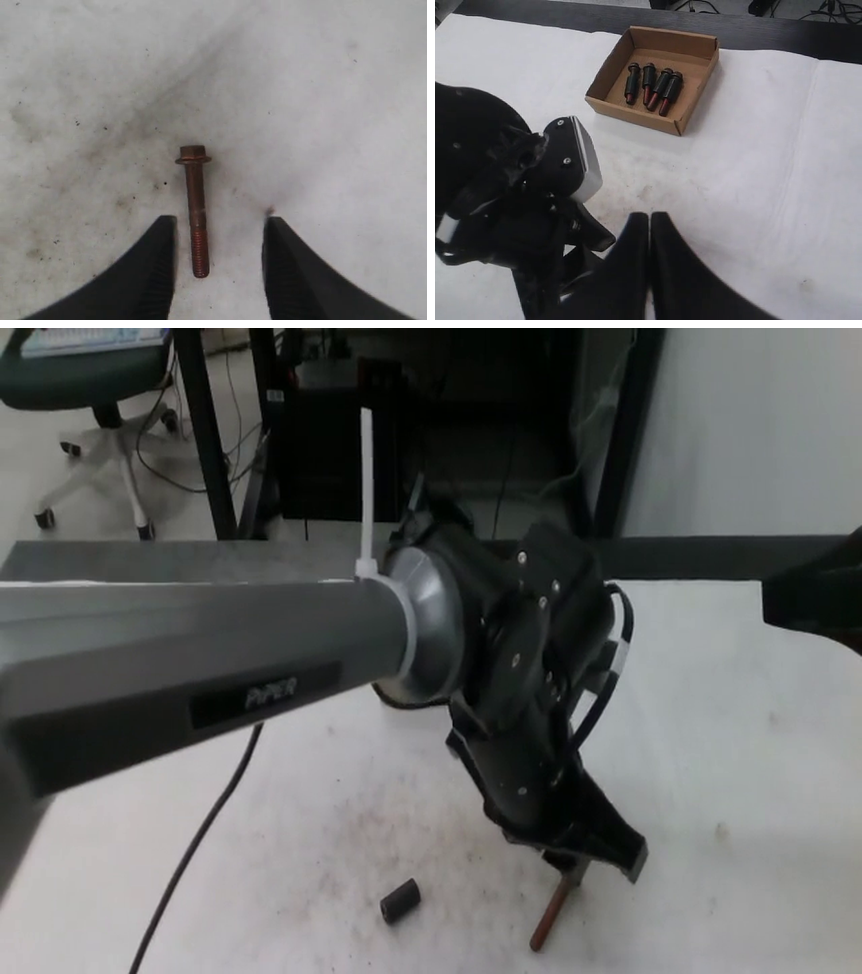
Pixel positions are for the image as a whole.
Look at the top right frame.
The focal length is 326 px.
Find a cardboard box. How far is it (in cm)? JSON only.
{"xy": [700, 47], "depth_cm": 50.0}
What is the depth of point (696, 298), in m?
0.066
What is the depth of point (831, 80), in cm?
44.2
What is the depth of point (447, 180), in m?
0.166
